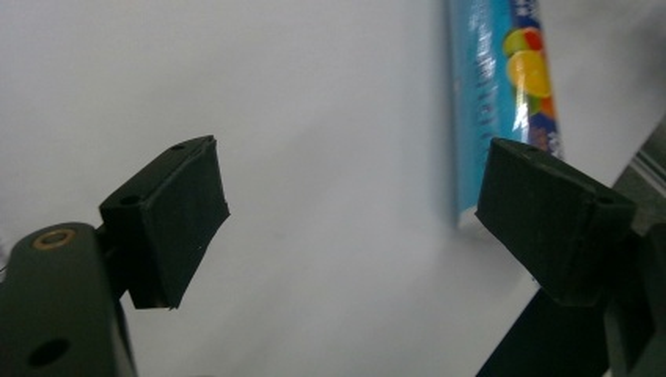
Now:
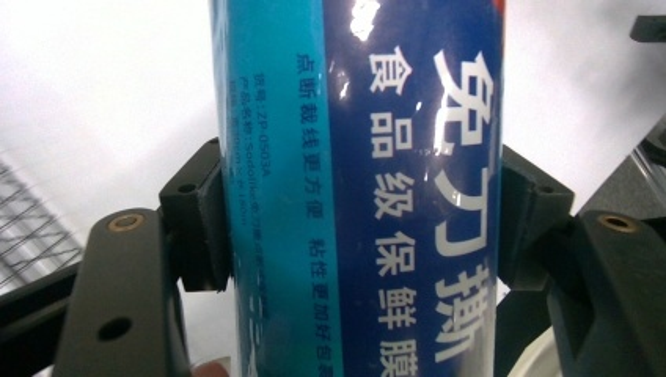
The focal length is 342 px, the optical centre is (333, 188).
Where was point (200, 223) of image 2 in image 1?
moved
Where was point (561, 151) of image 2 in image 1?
[578, 117]
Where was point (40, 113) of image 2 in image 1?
out of view
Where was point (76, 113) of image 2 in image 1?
[16, 64]
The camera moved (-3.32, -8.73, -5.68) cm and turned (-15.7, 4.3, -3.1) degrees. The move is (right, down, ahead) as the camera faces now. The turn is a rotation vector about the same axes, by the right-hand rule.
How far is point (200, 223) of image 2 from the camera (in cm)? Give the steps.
Match in image 1: it moved, so can't triangulate
Depth by eye: about 7.7 cm
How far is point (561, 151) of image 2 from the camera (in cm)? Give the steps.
Match in image 1: (578, 117)
Lens distortion: small
Without the rotation = (578, 117) rotated by (15.7, -4.3, 3.1) degrees = (567, 31)
Shift in y = 31 - 151 = -120 px
Pixels from centre = 31 - 188 = -157 px
Depth = (focal length * move down - pixels from centre * move ahead) / shift = (342 * (-8.73) - (-157) * (-5.68)) / (-120) = (-2985.66 - 891.76) / (-120) = -3877.42 / (-120) = 32.3 cm
